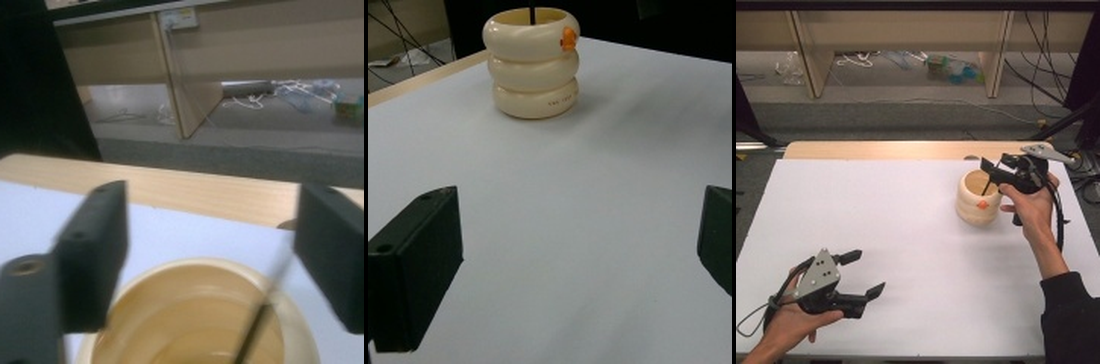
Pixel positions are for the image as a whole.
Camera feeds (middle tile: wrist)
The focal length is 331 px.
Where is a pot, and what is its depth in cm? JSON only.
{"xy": [531, 64], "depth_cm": 33.2}
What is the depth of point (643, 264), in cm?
22.2
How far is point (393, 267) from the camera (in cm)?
6.7
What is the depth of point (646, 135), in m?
0.349
